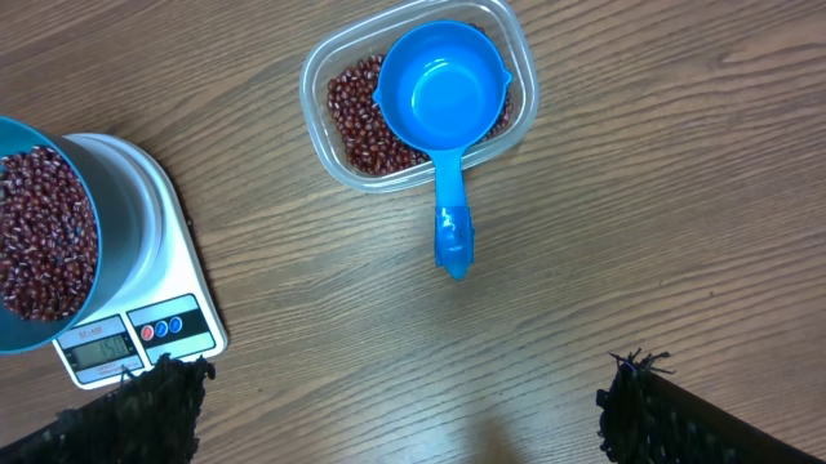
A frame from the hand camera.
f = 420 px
Shift the hand to face the blue scoop seen at (445,76): how much over and up or down?
A: 3 centimetres left, then 5 centimetres down B: 3 centimetres left, then 5 centimetres up C: 3 centimetres right, then 5 centimetres up D: 3 centimetres right, then 5 centimetres down
Answer:
C
Lateral shift needed to align the end effector with the scale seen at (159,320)?
A: 23 centimetres left B: 23 centimetres right
Answer:
A
side-to-side offset of the bowl seen at (27,334) from fingertips
A: 29 centimetres right B: 29 centimetres left
Answer:
B
Is the scale still farther away than 50 centimetres along the line the tool tip is pointing?
A: No B: Yes
Answer:
A
How far from the tips of my gripper is the display?
A: 41 centimetres B: 19 centimetres
Answer:
A
